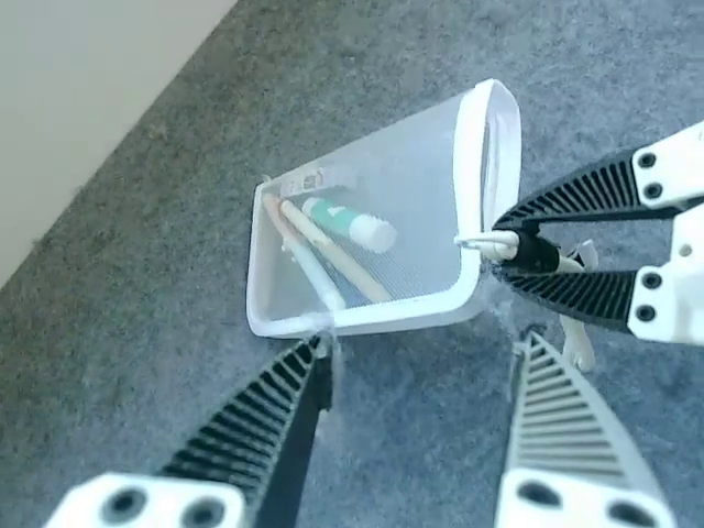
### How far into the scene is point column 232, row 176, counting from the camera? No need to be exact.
44 cm.

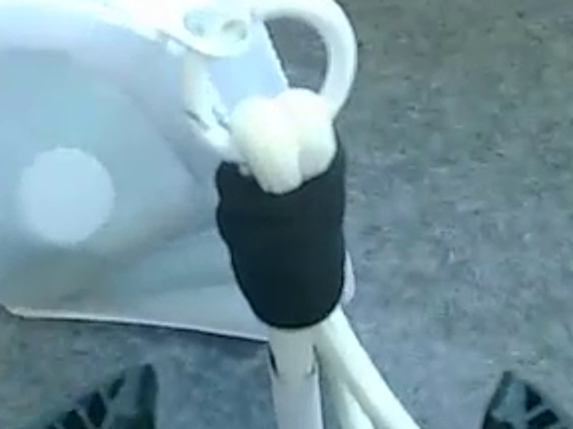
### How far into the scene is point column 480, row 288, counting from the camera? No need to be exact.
30 cm.

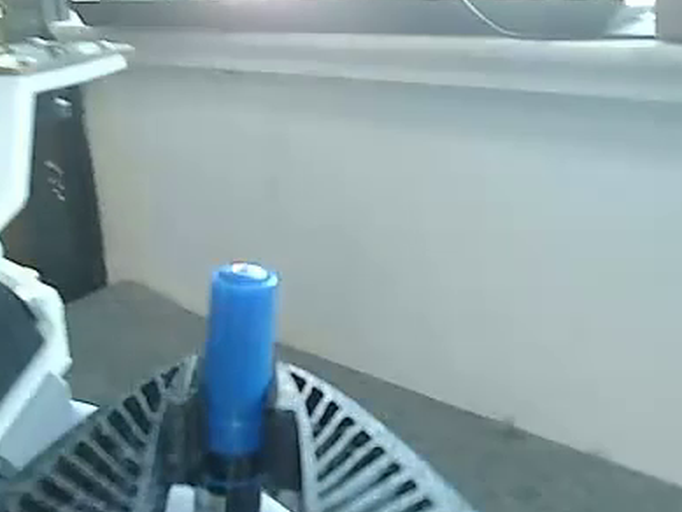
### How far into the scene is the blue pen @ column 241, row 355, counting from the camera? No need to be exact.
12 cm.

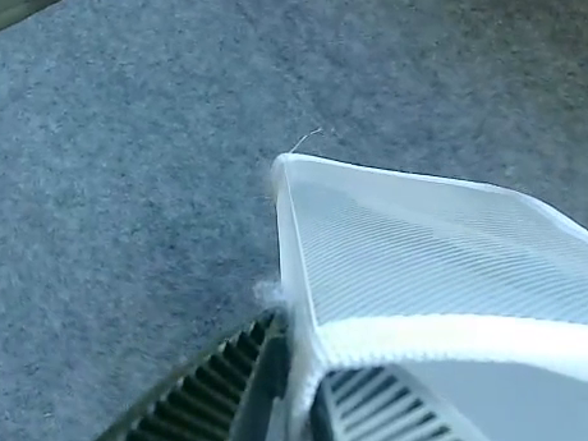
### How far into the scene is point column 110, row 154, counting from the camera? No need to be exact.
38 cm.

